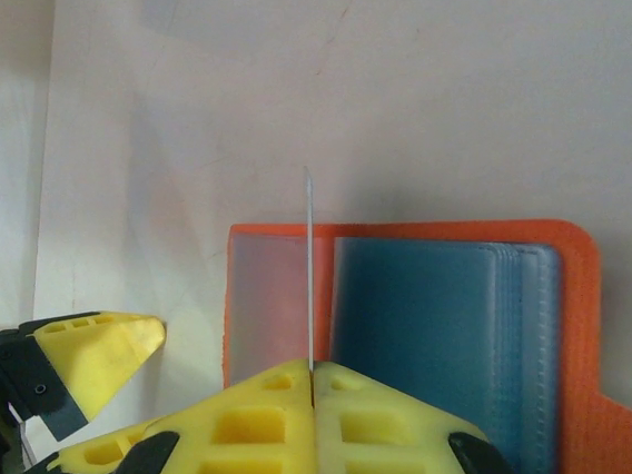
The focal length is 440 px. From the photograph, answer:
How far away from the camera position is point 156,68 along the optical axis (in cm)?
28.1

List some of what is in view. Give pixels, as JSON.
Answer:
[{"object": "clear pocket", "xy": [265, 295]}]

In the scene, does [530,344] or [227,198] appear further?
[227,198]

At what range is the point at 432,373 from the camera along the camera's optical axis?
0.107 metres

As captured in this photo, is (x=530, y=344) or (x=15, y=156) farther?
(x=15, y=156)

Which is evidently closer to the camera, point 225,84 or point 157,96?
point 225,84

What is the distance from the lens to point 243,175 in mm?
195

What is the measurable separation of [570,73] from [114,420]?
0.332 m

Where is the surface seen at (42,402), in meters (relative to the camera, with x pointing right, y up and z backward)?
(-0.139, -0.084, -0.220)

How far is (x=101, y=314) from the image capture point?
24.4 centimetres

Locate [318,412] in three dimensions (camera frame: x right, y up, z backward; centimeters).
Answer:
(0.0, -2.8, -7.1)

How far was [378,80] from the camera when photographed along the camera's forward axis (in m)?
0.138

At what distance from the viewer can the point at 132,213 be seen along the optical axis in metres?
0.299

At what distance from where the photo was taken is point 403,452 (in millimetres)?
61

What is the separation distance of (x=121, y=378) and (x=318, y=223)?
0.162 metres

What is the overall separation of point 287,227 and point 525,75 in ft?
0.312

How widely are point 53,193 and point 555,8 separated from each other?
1.785ft

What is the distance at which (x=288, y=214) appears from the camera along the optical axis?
0.169m
